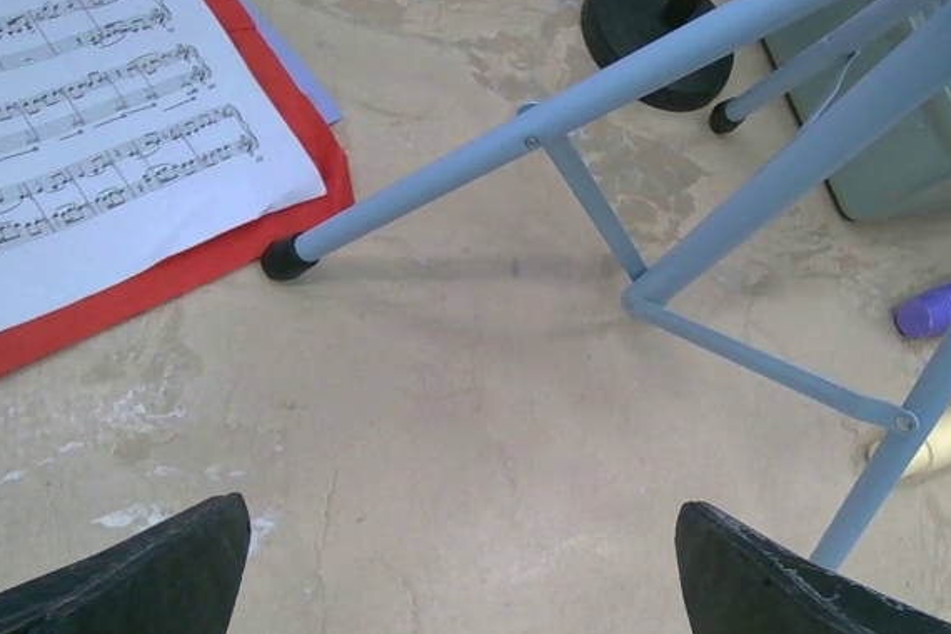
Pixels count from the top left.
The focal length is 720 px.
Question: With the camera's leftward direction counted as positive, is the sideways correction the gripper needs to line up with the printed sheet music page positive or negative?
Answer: Positive.

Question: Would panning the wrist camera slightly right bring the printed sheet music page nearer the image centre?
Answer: No.

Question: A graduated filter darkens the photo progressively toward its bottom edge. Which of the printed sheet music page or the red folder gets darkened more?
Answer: The red folder.

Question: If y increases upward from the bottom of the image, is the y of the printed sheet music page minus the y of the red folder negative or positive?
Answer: Positive.

